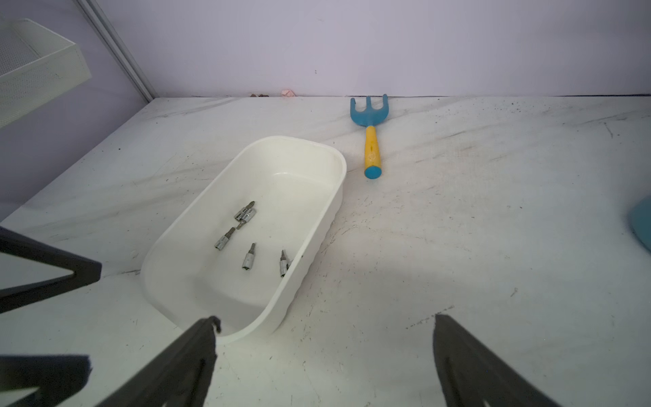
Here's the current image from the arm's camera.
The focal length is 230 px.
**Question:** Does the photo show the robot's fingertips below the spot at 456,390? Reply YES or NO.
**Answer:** NO.

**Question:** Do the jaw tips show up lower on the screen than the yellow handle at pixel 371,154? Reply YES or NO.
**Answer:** YES.

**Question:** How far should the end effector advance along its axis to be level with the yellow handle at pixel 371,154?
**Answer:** About 27.9 centimeters along the axis.

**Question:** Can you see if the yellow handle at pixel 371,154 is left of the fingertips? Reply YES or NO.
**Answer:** NO

